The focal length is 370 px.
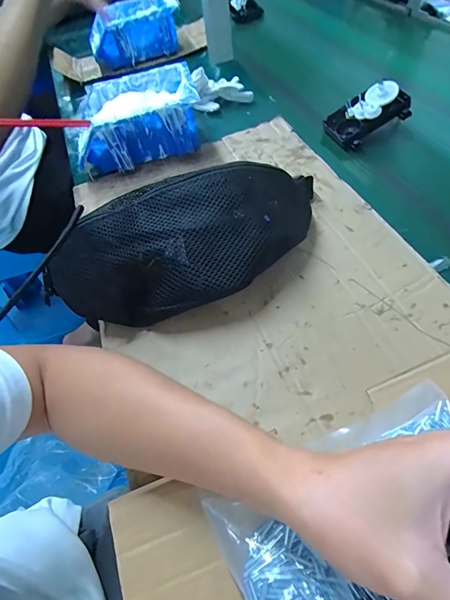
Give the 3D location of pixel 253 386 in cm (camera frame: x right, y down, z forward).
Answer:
(2.5, 7.4, 31.3)

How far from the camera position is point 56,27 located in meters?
0.793

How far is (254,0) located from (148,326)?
960 mm

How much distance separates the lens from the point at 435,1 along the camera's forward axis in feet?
2.428

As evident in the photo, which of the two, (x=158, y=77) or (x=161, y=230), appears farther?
(x=158, y=77)

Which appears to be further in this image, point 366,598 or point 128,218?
point 128,218

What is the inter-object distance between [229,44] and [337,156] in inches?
13.87

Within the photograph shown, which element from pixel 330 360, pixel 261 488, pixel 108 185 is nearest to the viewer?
pixel 261 488

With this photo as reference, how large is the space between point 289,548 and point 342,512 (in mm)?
94

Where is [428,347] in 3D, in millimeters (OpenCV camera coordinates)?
(174, 41, 311)

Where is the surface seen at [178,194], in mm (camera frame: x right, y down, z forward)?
(-43, -97, 335)

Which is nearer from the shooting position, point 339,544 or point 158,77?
point 339,544

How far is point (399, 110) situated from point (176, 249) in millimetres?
384

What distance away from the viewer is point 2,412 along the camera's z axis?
0.234 meters

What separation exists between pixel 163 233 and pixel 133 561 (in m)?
0.249

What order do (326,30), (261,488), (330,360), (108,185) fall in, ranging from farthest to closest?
(326,30)
(108,185)
(330,360)
(261,488)

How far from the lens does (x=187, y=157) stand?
0.517 metres

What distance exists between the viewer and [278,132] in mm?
537

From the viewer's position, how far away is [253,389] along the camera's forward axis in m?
0.312

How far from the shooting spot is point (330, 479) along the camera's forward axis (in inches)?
7.04

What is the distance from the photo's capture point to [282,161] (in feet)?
1.655

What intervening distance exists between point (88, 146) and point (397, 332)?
44.2 cm

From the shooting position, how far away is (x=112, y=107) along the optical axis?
0.531 metres
